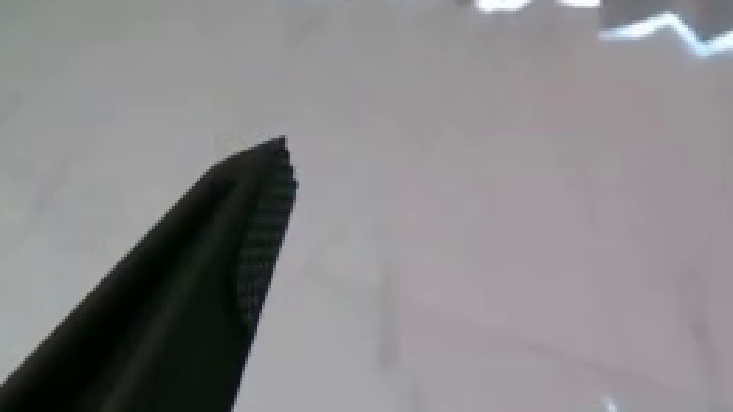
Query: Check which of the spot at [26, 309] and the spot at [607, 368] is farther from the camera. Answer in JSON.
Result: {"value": "spot at [26, 309]"}
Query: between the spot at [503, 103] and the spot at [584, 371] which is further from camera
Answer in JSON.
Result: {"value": "spot at [503, 103]"}
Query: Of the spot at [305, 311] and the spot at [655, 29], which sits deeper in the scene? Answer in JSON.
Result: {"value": "spot at [655, 29]"}
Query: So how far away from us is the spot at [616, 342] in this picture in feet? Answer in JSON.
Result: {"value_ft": 3}
